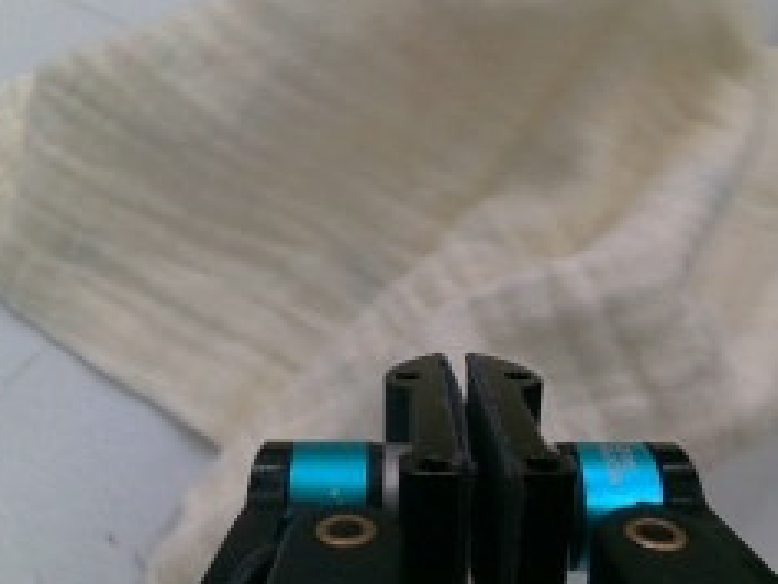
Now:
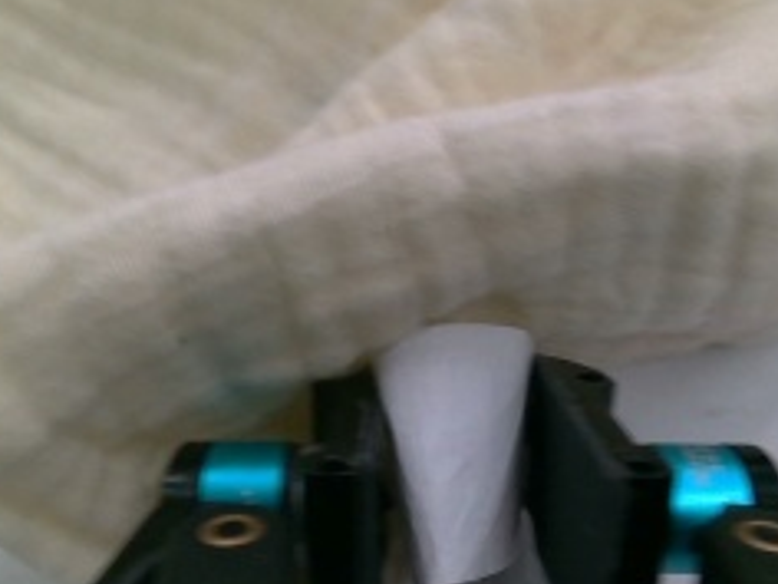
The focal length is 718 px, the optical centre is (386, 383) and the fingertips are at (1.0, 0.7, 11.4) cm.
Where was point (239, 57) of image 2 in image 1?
[304, 242]
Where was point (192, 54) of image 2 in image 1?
[272, 240]
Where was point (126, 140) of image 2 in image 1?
[224, 296]
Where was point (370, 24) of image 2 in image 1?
[395, 223]
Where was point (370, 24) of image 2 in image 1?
[395, 223]
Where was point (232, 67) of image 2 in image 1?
[299, 249]
